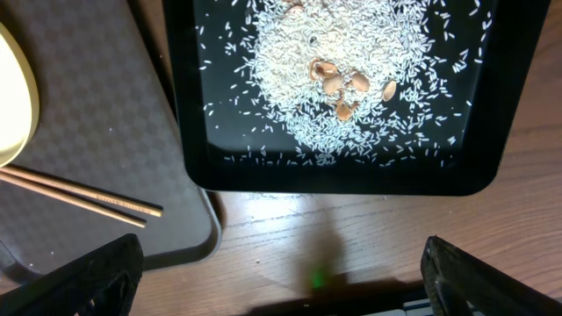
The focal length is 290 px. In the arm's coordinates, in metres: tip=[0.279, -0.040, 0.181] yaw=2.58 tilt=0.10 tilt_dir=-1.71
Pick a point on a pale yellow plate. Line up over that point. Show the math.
Pale yellow plate: at (18, 84)
Spot straight below the gripper: (287, 126)
Gap right in the image ≈ -0.262 m
Gap up in the image ≈ 0.039 m
Image right, in the arm's axes = (cos(yaw), sin(yaw)) = (cos(2.58), sin(2.58)) = (-0.846, 0.533)
Image up, in the arm's axes = (-sin(yaw), cos(yaw)) = (-0.533, -0.846)
Move = gap right · image right + gap up · image up = -0.262 · (-0.846, 0.533) + 0.039 · (-0.533, -0.846) = (0.201, -0.173) m
Target = tip + move = (0.279, -0.040) + (0.201, -0.173) = (0.480, -0.213) m
Length of the move = √(0.201² + (-0.173)²) = 0.265 m
Lined up to begin with (within 0.02 m)? 0.265 ≥ 0.02, so no
